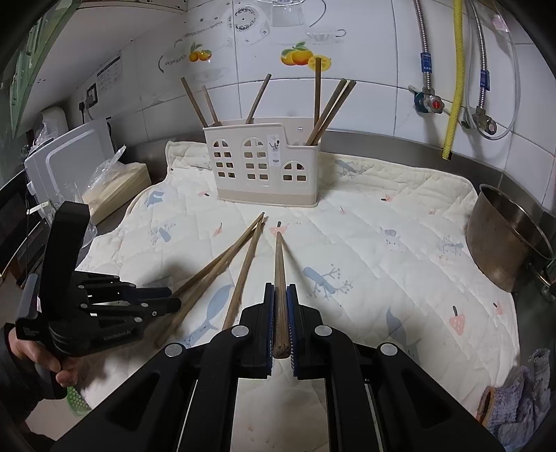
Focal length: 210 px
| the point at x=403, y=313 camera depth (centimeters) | 18.5 |
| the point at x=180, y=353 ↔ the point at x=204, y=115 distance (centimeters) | 52.5 |
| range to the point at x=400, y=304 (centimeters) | 19.5 |
